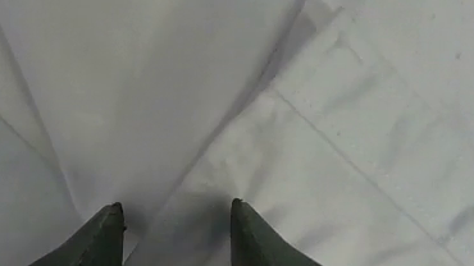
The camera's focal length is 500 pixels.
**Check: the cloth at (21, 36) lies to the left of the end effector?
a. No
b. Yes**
b

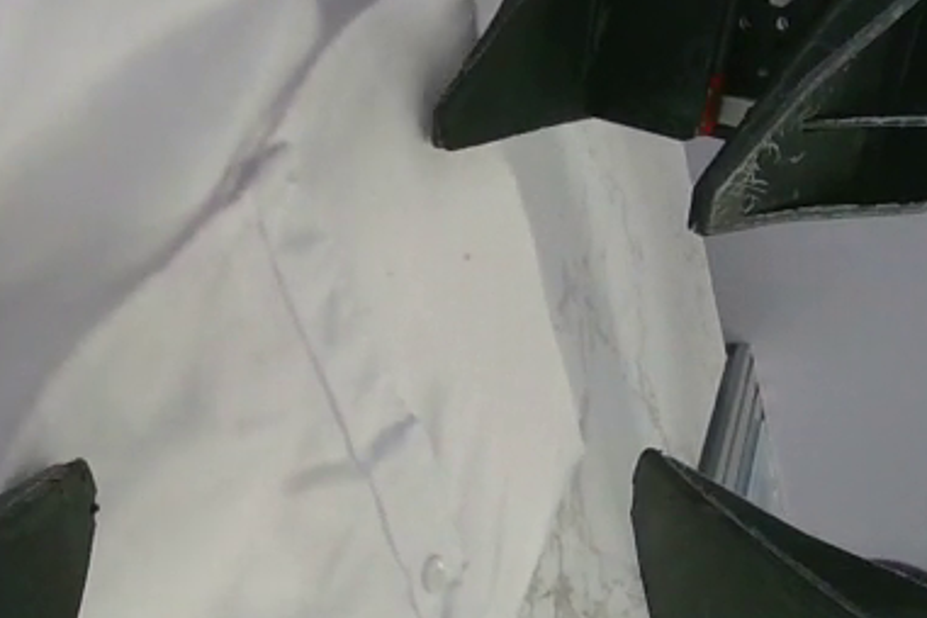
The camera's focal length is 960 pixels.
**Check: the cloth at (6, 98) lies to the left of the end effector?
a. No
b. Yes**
b

